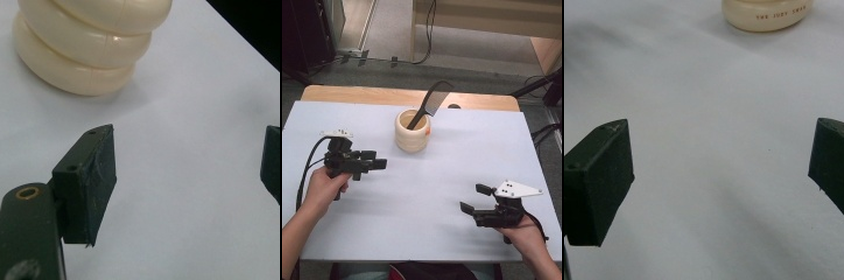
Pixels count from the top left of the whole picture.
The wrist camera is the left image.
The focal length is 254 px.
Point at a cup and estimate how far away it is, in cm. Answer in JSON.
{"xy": [92, 40], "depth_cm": 16.8}
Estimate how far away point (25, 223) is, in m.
0.06
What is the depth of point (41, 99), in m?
0.20
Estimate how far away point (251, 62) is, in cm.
45.4
